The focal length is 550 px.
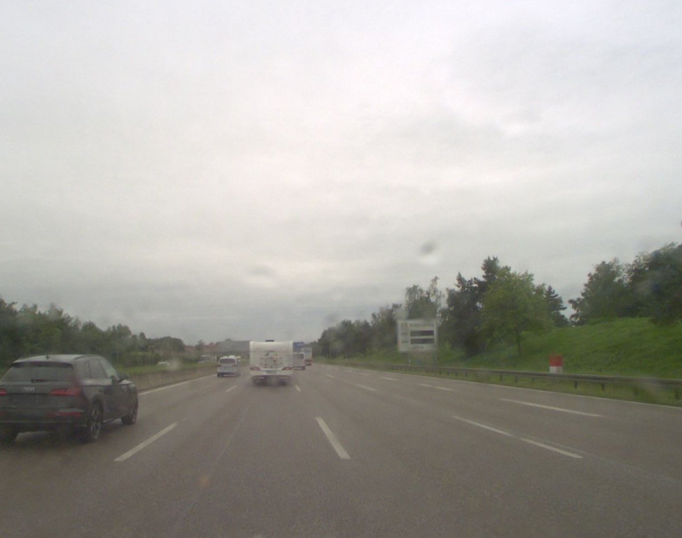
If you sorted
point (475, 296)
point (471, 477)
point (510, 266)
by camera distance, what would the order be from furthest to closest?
point (475, 296), point (510, 266), point (471, 477)

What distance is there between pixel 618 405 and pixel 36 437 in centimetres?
1623

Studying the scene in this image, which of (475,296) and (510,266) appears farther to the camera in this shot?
(475,296)

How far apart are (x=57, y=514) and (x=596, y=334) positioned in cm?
5394

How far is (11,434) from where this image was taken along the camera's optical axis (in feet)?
22.6

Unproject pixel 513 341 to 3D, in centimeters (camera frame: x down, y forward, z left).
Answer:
(903, 6938, -2013)

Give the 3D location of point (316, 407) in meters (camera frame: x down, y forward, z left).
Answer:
(4.25, 16.77, 0.81)

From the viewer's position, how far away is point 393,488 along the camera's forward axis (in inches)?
247

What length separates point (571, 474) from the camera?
7249mm

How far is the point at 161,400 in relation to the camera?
1955 cm

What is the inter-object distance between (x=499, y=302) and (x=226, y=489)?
53.4 m

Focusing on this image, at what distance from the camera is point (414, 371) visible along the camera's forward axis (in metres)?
51.3

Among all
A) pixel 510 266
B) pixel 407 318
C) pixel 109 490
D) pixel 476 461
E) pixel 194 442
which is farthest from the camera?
pixel 407 318

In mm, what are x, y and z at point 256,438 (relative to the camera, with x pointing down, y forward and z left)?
(3135, 9929, 1609)

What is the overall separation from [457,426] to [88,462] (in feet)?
25.4

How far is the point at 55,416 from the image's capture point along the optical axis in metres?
7.76

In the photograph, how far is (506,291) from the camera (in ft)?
186

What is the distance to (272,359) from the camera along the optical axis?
2954 cm

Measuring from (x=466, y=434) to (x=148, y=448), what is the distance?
600cm

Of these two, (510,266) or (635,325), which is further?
(510,266)

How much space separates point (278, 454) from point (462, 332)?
66.6m

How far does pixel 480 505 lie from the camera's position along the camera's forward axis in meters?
5.66
